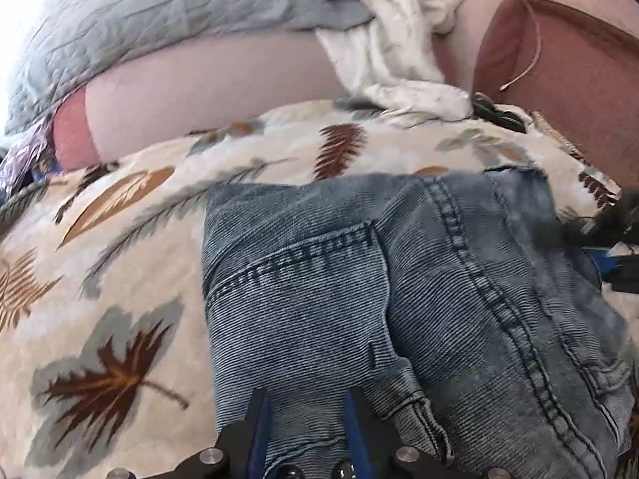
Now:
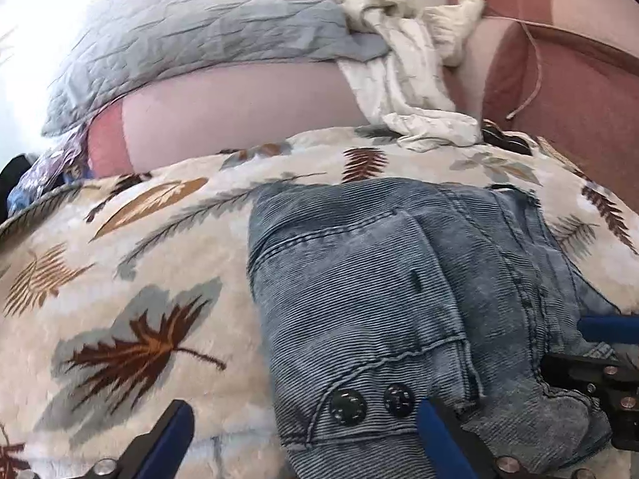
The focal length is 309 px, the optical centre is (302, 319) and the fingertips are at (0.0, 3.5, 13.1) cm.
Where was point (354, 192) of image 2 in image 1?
[314, 201]
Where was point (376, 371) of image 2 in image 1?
[327, 448]
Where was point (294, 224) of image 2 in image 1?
[247, 246]
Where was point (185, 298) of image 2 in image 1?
[148, 322]
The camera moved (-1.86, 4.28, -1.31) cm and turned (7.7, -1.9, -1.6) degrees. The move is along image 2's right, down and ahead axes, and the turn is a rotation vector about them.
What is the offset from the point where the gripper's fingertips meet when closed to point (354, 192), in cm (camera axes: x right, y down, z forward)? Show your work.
In image 1: (314, 201)
Lens distortion: too large to triangulate
Depth ~ 18.0 cm
Right of the camera ~ 3.2 cm
Down from the camera ~ -7.9 cm
Offset = (right, down, depth) - fingertips = (3.2, -7.9, 18.0) - (0.0, 3.5, 13.1) = (3.2, -11.4, 4.9) cm
Between the fingers? no
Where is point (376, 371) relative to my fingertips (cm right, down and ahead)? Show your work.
In image 1: (327, 448)
Lens distortion: small
Without the rotation = (327, 448) rotated by (-7.7, 1.9, 1.6) degrees = (335, 501)
Shift in y = 501 - 371 = 130 px
Pixels from centre = 501 - 319 = 182 px
Depth = (focal length * move down - pixels from centre * move ahead) / shift = (309 * 4.28 - 182 * (-1.31)) / 130 = (1322.52 - (-238.42)) / 130 = 1560.94 / 130 = 12.0 cm
Right of the camera = (x - centre x) * depth / focal length = (376 - 302) * 12.0 / 309 = 2.9 cm
Down from the camera = (y - centre y) * depth / focal length = (371 - 319) * 12.0 / 309 = 2.0 cm
Offset = (right, down, depth) - fingertips = (2.9, 2.0, 12.0) - (0.0, 3.5, 13.1) = (2.9, -1.5, -1.1) cm
Between the fingers? maybe
